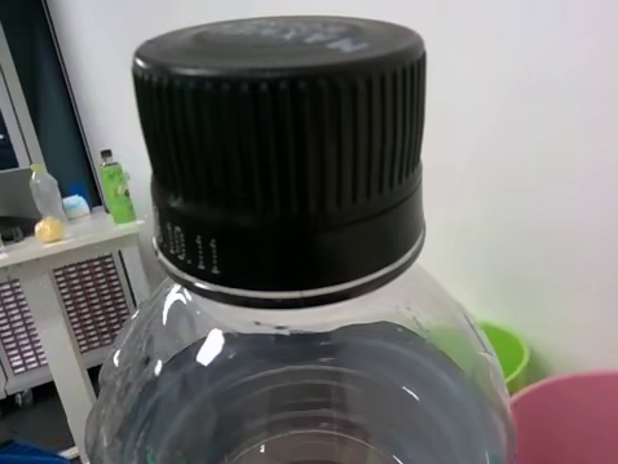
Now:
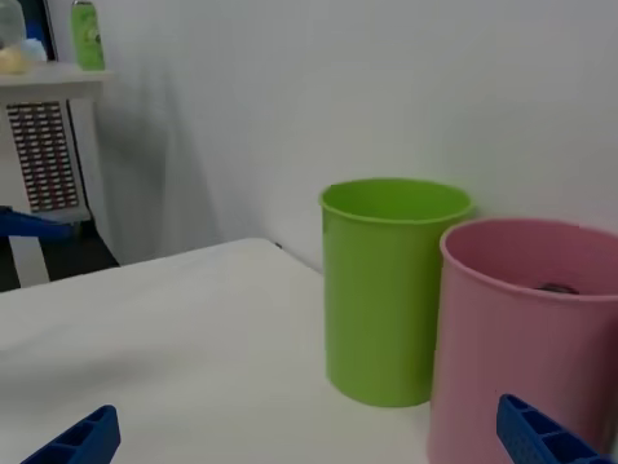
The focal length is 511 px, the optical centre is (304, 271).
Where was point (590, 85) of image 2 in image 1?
out of view
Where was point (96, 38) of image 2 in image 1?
[125, 192]
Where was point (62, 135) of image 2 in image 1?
[115, 271]
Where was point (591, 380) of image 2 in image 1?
out of view
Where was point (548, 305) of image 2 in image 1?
out of view
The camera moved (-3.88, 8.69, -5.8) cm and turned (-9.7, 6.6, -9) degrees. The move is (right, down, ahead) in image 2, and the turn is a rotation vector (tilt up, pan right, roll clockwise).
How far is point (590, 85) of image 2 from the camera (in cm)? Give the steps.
In image 1: out of view, so can't triangulate
Depth ≈ 43.8 cm
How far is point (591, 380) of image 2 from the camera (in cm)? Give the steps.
In image 1: out of view, so can't triangulate
Depth ≈ 35.6 cm
